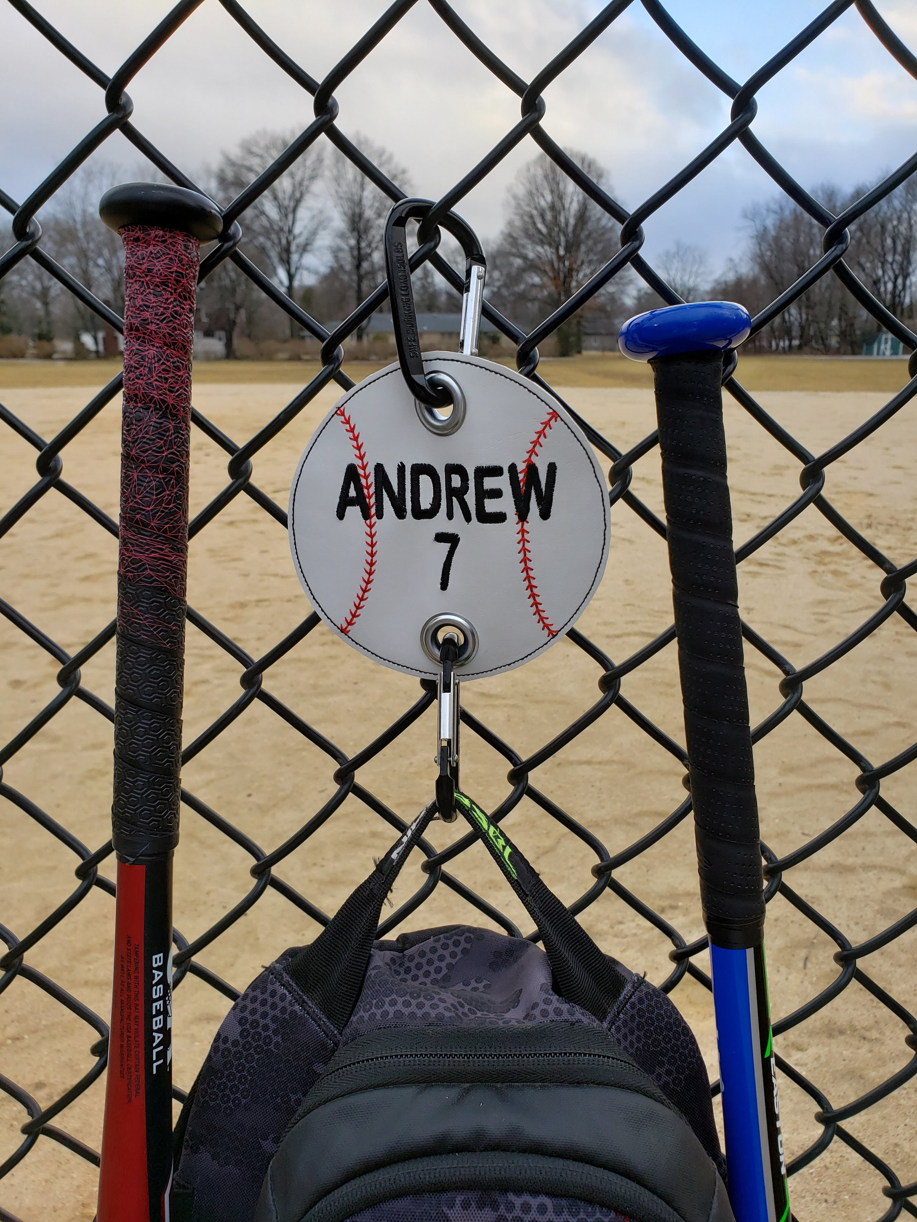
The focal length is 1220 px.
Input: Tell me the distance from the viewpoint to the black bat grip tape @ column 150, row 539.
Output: Estimated at 17.0in.
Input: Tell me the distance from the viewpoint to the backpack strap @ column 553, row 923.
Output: Estimated at 17.6in.
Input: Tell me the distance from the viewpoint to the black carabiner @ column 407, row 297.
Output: Estimated at 17.1in.
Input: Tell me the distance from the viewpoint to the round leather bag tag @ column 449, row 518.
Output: Estimated at 18.2in.
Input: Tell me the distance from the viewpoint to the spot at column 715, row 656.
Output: Estimated at 17.1in.
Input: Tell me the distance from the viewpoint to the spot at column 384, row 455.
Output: Estimated at 18.0in.
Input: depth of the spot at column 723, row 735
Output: Maybe 17.2in.
